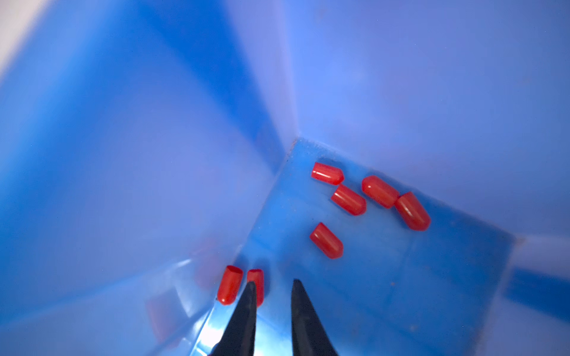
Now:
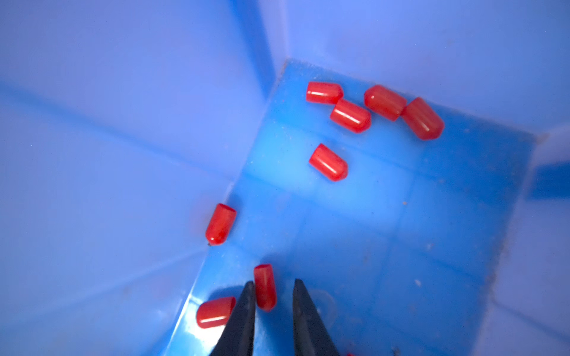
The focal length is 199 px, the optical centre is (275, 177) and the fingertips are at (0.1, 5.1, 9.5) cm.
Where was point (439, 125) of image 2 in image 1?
[427, 220]
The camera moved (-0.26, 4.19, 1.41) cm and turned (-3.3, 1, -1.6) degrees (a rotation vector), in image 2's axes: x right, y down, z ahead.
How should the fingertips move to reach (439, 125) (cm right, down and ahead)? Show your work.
Match in image 1: (427, 220)
Lens distortion: small, but non-square pixels can throw off triangulation
Depth by eye ≈ 9.6 cm
Right of the camera ≈ 7.9 cm
Down from the camera ≈ -2.3 cm
From the fingertips = (right, down, depth) - fingertips = (7.9, -2.3, 9.6) - (0.1, 5.1, 9.5) = (7.8, -7.4, 0.1) cm
Between the fingers? no
